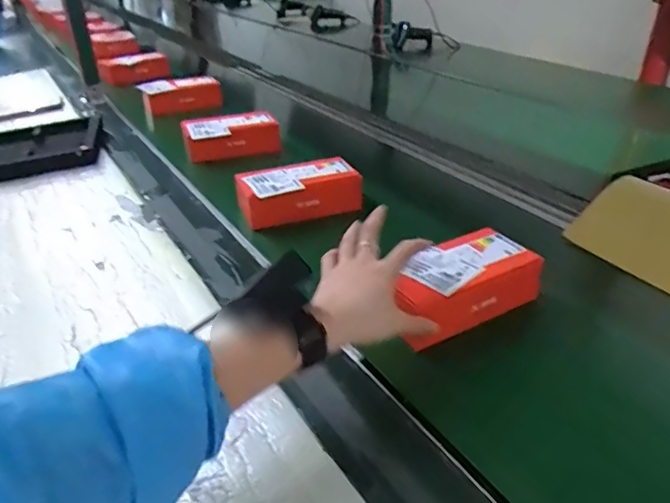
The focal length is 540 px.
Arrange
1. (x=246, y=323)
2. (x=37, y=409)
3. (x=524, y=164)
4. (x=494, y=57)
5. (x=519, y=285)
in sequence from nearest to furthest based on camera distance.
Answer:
(x=37, y=409), (x=246, y=323), (x=519, y=285), (x=494, y=57), (x=524, y=164)

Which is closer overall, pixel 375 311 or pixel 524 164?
pixel 375 311

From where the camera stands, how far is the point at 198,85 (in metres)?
1.341

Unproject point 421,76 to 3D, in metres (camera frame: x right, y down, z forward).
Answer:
(0.294, -0.597, 1.845)

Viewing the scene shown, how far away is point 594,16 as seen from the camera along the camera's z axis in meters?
2.013

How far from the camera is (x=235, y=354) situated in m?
0.412

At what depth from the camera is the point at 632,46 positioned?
2118mm

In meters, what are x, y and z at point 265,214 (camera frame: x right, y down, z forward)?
(-0.102, -0.053, 0.785)

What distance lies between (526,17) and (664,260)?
154.5cm

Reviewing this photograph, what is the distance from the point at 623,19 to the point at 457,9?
74.4 cm

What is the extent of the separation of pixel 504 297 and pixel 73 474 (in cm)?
45.2

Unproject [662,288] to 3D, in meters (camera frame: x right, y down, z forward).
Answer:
(0.408, 0.046, 0.672)

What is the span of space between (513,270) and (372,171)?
1.321 metres

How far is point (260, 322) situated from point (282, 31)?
7.162 ft

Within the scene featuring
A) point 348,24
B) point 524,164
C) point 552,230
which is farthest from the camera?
point 348,24

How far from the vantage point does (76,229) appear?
882mm

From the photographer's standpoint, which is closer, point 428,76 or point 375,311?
point 375,311

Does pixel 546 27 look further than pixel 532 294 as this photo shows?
Yes

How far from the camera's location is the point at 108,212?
34.13 inches

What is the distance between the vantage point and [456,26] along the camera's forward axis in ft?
5.982

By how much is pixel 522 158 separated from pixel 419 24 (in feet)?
2.168

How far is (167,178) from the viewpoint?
962mm

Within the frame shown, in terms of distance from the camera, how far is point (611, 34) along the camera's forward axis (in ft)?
6.807
